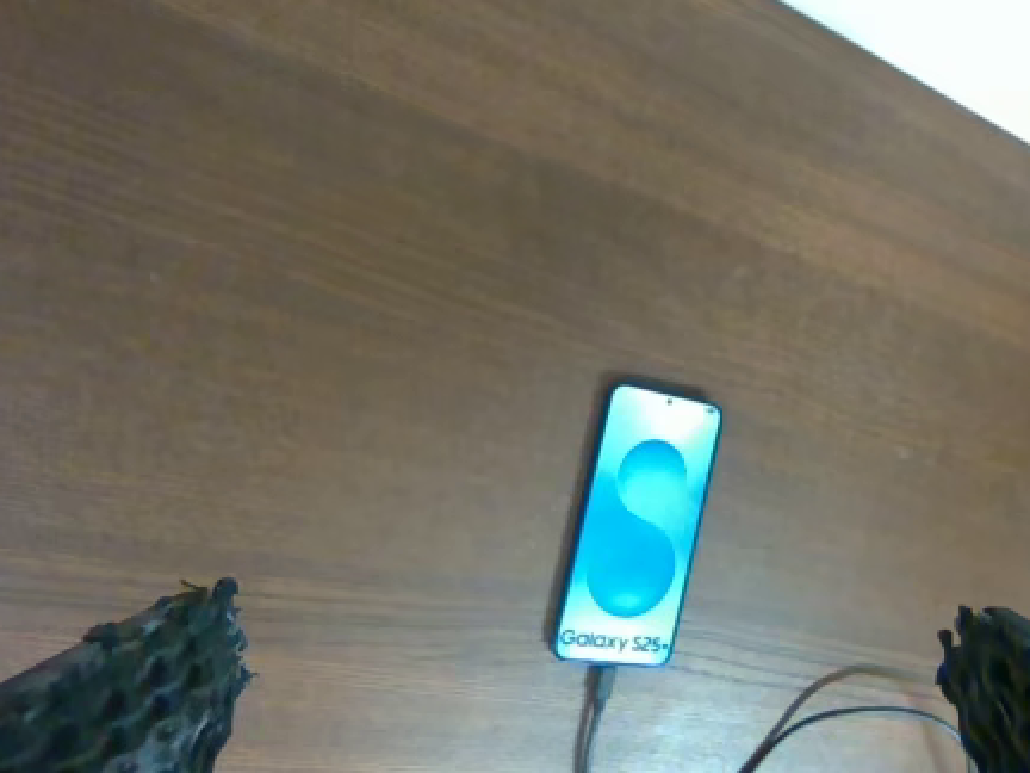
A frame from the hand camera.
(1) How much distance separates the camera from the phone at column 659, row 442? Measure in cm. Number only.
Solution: 44.6
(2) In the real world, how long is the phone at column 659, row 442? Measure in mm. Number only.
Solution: 156
